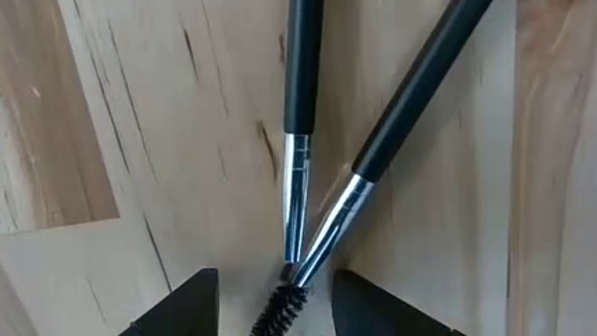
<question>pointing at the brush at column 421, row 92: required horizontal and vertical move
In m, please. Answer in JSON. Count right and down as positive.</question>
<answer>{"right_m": 0.026, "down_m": -0.048}</answer>
